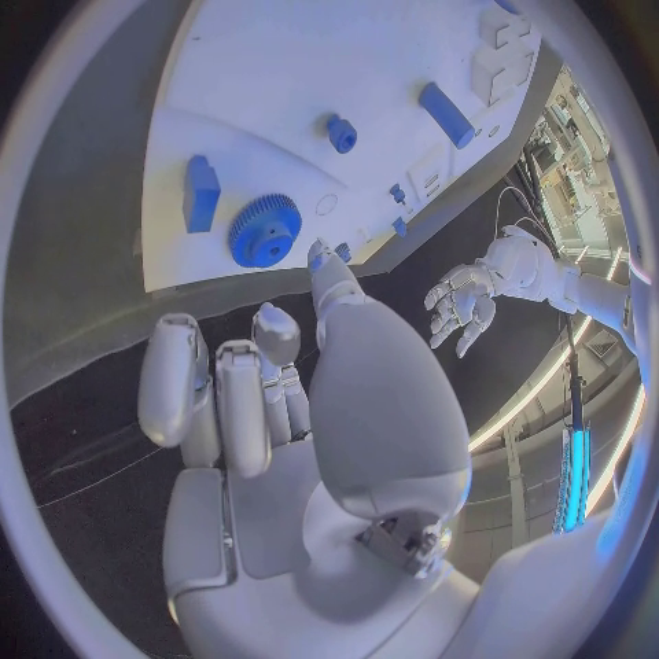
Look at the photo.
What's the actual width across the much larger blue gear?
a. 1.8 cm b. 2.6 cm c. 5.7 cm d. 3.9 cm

c. 5.7 cm

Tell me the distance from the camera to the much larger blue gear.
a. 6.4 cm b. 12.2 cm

b. 12.2 cm

